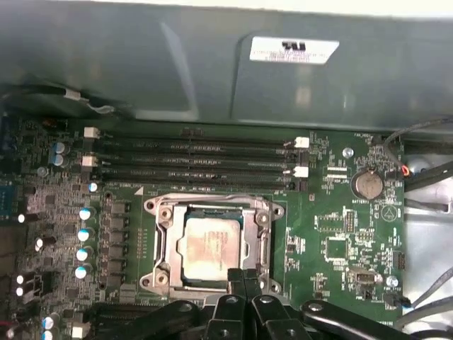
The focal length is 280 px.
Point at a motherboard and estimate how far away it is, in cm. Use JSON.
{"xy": [139, 212], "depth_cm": 20.7}
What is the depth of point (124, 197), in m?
0.207
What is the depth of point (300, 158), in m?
0.196
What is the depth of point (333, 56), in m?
0.106
